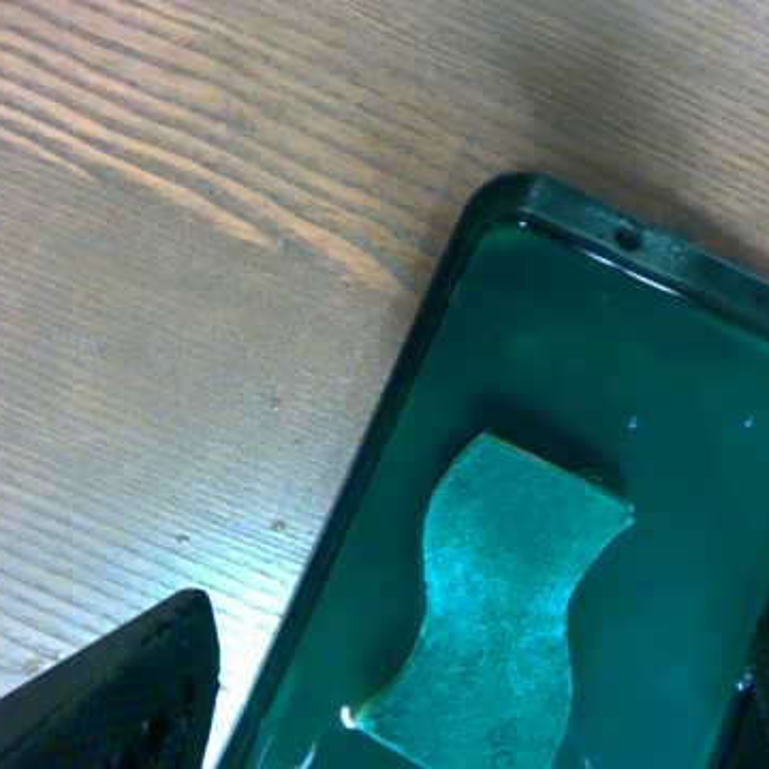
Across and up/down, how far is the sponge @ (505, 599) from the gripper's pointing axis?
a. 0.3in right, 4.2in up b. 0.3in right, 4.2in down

b.

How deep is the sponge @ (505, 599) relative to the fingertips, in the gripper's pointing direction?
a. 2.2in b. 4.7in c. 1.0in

b.

